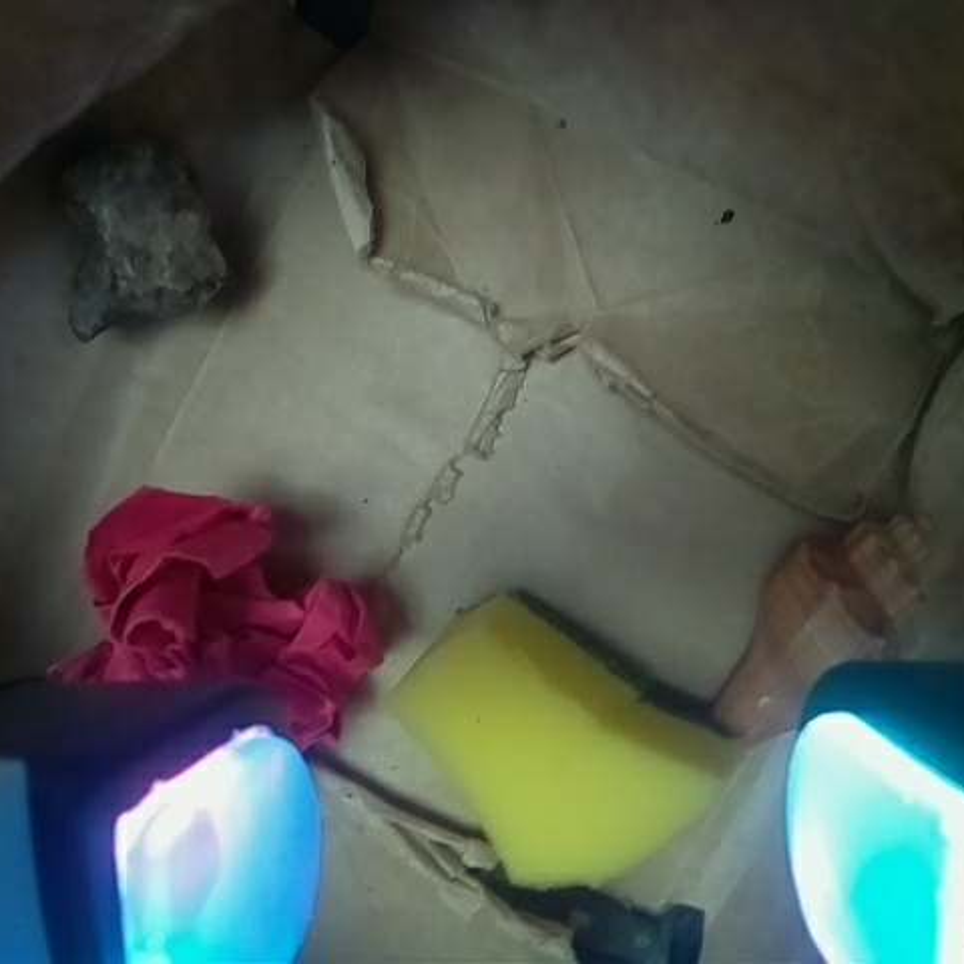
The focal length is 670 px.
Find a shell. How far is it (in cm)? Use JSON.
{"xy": [822, 613], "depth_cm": 12.9}
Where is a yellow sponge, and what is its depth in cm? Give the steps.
Position in the image: (561, 754)
Endpoints: (460, 616), (660, 849)
Span in the image = √((660 − 460)² + (849 − 616)²) = 307 px
Real span ≈ 5.7 cm
Distance from the camera = focal length × real span ÷ span in the image = 670 × 5.7 ÷ 307 = 12.4 cm
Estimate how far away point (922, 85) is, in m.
0.106
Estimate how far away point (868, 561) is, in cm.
13.1
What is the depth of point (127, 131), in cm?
12.2
